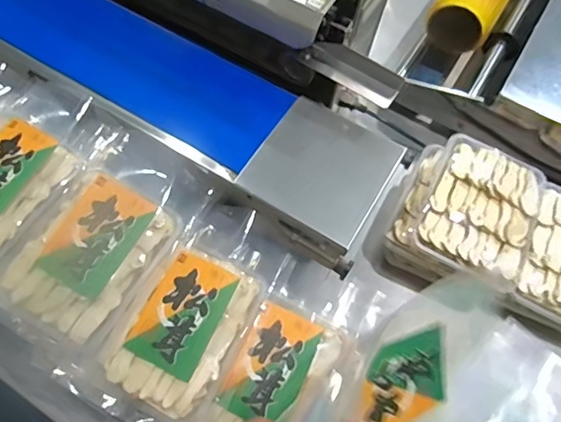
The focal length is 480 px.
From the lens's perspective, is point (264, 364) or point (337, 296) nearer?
point (264, 364)

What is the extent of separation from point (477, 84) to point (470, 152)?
0.485 ft

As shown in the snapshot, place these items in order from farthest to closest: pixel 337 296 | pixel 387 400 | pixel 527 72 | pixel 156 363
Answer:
pixel 527 72 → pixel 337 296 → pixel 156 363 → pixel 387 400

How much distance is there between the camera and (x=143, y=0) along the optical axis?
0.674 metres

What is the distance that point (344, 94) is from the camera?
73.9cm

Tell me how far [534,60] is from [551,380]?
17.10 inches

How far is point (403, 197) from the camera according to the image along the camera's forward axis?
26.58 inches

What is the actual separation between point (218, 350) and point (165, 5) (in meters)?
0.479

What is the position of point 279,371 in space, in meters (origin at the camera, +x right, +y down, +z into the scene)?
(-0.002, 0.169, 0.511)

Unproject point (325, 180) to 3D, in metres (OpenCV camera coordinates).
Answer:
(0.053, -0.037, 0.596)

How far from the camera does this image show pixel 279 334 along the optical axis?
0.524 m

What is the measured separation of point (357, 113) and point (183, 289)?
442 millimetres

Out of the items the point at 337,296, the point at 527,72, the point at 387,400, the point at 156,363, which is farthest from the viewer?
the point at 527,72

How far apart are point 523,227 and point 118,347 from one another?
497 mm

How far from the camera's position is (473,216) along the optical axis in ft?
2.022

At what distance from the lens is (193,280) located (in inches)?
20.10

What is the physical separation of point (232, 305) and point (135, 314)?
105 mm

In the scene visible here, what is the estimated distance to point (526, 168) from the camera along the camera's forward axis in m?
0.655

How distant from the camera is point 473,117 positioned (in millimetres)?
806

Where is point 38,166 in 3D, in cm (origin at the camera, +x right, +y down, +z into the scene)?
(-27.0, -4.9, 51.7)

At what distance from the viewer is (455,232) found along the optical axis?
605 millimetres

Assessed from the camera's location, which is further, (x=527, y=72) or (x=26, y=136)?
(x=527, y=72)

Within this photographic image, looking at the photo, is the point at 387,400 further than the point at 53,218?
No
